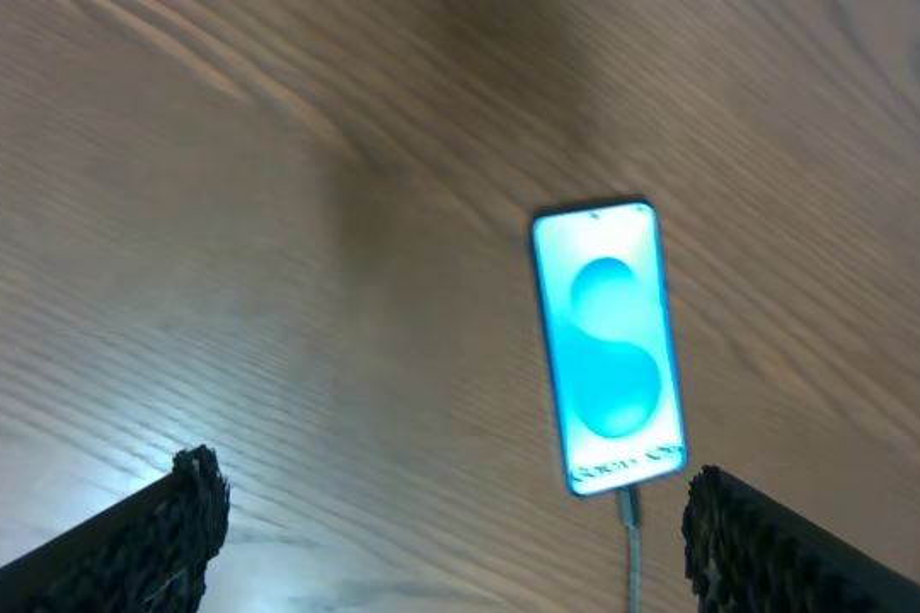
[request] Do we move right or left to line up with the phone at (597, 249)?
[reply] right
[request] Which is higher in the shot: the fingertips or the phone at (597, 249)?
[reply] the phone at (597, 249)
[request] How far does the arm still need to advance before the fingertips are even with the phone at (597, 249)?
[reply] 0.213 m
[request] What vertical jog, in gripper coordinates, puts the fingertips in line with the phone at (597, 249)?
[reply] 0.032 m down
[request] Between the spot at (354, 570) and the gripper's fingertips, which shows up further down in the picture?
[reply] the spot at (354, 570)
